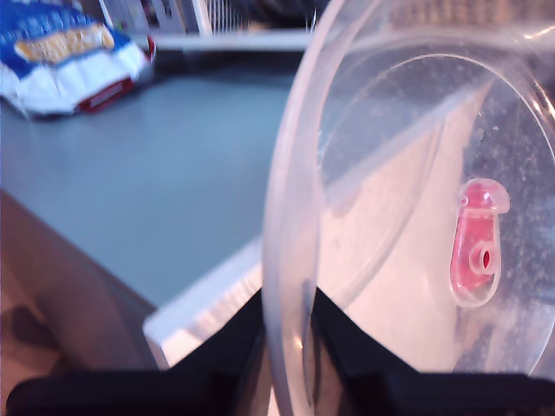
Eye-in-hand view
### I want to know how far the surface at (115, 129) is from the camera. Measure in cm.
58.6 centimetres

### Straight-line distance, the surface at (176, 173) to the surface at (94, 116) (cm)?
35.5 centimetres

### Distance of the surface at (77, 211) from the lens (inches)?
15.0 inches

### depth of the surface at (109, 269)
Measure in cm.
28.8 centimetres

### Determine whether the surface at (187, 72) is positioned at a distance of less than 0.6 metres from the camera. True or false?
False

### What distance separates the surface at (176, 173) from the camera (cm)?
41.1 centimetres

